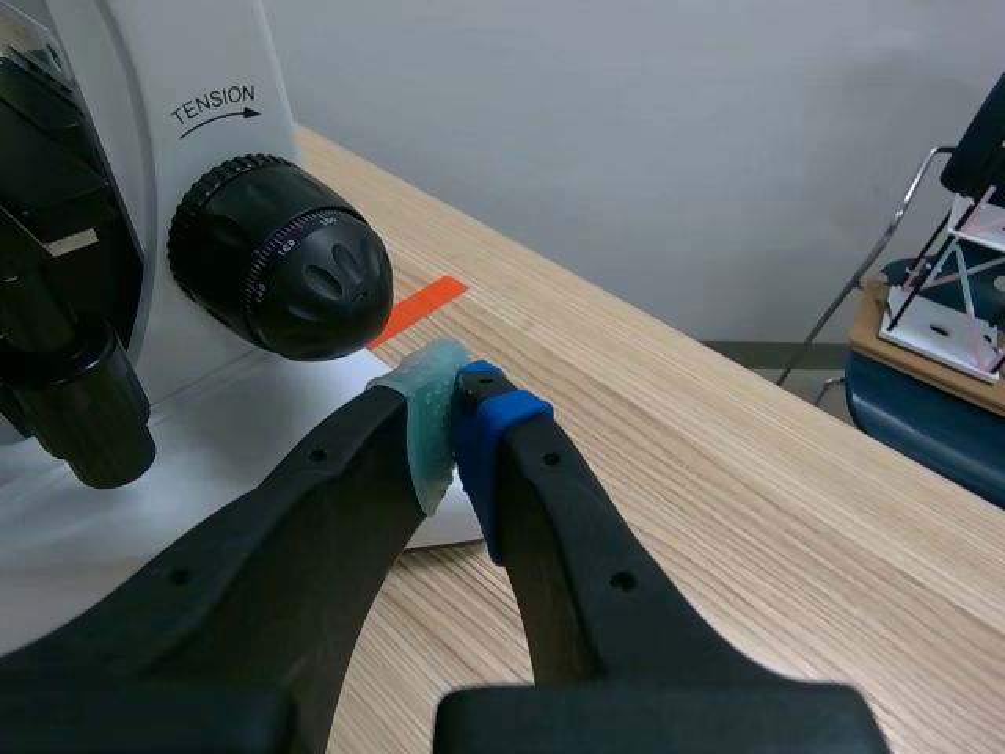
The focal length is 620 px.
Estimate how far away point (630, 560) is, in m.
0.070
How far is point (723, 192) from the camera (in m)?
1.129
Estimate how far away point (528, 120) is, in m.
1.008
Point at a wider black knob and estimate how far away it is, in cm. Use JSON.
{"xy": [237, 237], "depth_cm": 17.7}
